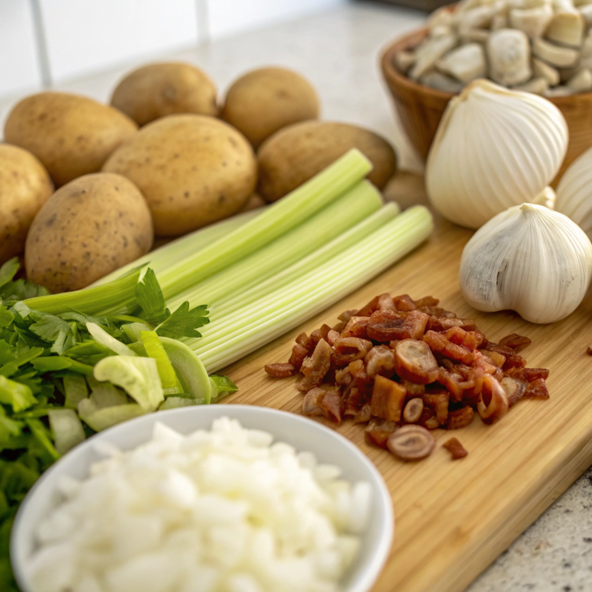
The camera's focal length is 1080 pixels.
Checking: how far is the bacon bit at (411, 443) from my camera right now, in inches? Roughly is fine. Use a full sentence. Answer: In camera coordinates, the bacon bit at (411, 443) has a depth of 17 inches.
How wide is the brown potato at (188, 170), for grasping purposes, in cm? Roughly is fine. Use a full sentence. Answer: Side to side, the width of the brown potato at (188, 170) is about 6 centimetres.
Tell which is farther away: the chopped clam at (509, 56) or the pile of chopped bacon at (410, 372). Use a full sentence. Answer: Seen from the camera, of the chopped clam at (509, 56) and the pile of chopped bacon at (410, 372) the further one is the chopped clam.
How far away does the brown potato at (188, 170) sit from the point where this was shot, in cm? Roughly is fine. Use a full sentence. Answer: Seen from the camera, the brown potato at (188, 170) lies at a depth of 55 centimetres.
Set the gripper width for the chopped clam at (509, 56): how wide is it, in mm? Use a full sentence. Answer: The span of the chopped clam at (509, 56) from edge to edge is 30 millimetres.
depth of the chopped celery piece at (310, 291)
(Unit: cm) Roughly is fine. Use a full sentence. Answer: In camera coordinates, the chopped celery piece at (310, 291) has a depth of 51 centimetres.
